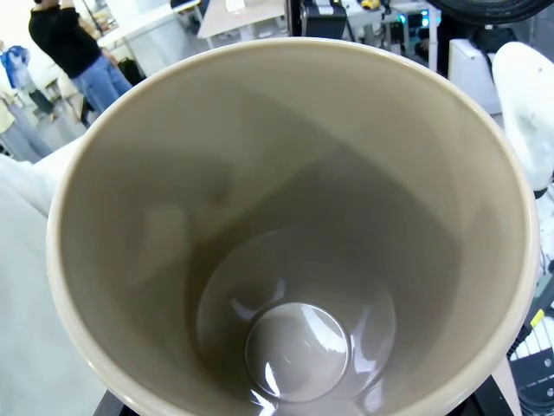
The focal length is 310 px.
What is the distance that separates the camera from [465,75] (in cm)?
155.6

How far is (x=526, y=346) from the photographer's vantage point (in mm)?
424

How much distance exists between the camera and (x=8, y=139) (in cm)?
230.9

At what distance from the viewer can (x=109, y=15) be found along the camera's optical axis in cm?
289.8

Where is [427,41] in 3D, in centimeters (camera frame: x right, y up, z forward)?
(113.5, 128.7, 193.2)

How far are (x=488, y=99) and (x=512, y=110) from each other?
1745mm

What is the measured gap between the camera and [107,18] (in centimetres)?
291.2

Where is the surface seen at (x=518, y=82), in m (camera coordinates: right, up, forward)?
(0.379, 0.203, 0.358)

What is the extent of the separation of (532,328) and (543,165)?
0.30 m

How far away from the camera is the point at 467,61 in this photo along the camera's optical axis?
4.818 ft

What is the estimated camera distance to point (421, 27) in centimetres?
216.3

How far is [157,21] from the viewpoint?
3.21 metres

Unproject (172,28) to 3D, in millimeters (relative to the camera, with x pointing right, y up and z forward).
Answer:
(-1368, 2430, 3507)

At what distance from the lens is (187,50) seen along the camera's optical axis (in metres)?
3.81
